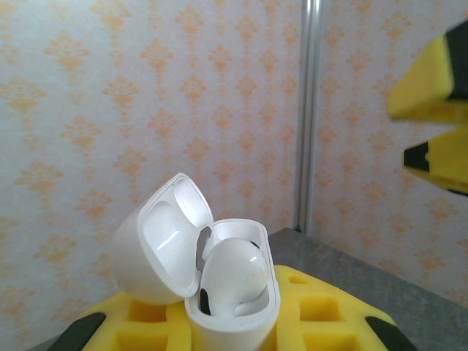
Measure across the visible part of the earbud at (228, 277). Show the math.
Real size ≈ 1.5 cm
Edge pixels: (203, 270), (264, 288)
Apparent size = sqrt((264 - 203)^2 + (288 - 270)^2) = 64 px
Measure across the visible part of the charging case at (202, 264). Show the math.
Real size ≈ 3.9 cm
Edge pixels: (136, 209), (273, 325)
Apparent size = sqrt((273 - 136)^2 + (325 - 209)^2) = 180 px
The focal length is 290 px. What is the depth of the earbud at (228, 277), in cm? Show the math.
Distance from the camera = focal length * real size / apparent size = 290 * 1.5 / 64 = 6.8 cm
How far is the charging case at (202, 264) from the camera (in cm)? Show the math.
Distance from the camera = focal length * real size / apparent size = 290 * 3.9 / 180 = 6.3 cm
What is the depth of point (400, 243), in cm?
67.5
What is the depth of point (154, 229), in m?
0.07
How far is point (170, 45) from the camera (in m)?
0.52
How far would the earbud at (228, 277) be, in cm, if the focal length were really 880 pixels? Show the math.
Distance from the camera = focal length * real size / apparent size = 880 * 1.5 / 64 = 20.6 cm
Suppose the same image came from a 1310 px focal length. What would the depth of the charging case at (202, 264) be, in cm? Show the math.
Distance from the camera = focal length * real size / apparent size = 1310 * 3.9 / 180 = 28.4 cm
